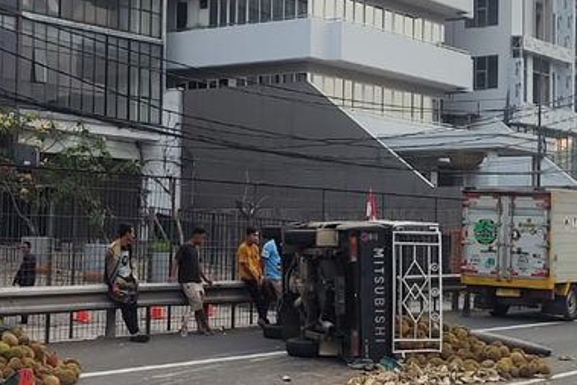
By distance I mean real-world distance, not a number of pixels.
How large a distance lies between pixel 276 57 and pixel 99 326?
37.6 metres

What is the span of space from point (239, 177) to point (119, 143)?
251 inches

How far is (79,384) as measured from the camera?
1170cm

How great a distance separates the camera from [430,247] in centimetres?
1424

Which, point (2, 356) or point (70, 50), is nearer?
point (2, 356)

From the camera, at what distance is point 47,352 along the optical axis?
39.5 feet

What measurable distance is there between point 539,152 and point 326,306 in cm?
3397

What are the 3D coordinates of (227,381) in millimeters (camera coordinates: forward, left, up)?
(12331, 705, -2182)

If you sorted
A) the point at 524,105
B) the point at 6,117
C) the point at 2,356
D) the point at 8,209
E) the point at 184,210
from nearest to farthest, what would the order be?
the point at 2,356
the point at 8,209
the point at 184,210
the point at 6,117
the point at 524,105

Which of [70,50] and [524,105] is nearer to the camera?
[70,50]

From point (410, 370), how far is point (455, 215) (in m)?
20.1

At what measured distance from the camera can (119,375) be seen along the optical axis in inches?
490

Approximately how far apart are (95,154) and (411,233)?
33681 mm

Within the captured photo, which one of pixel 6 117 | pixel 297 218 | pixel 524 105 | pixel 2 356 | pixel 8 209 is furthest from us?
pixel 524 105

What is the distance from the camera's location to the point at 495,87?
7151 cm

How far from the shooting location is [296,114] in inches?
2058

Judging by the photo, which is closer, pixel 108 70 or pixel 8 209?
pixel 8 209

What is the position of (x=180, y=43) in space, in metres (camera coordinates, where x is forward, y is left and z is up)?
(57.74, 5.90, 8.14)

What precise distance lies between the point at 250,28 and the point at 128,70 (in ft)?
21.8

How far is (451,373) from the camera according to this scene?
1279 cm

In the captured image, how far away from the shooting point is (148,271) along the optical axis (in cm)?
1794

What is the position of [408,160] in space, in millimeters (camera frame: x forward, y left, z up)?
(56102, -6321, 1687)

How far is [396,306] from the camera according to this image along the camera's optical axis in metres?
13.8
